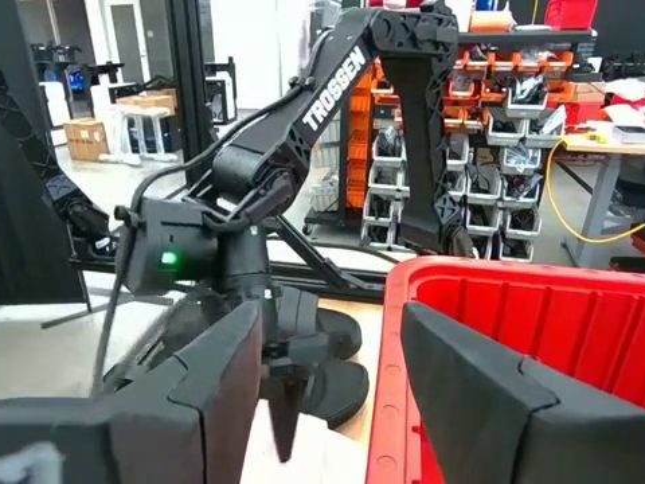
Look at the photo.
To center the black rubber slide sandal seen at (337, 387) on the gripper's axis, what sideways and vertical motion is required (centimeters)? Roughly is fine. right: 4 cm; down: 26 cm
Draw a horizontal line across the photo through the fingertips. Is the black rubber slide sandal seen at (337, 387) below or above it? below
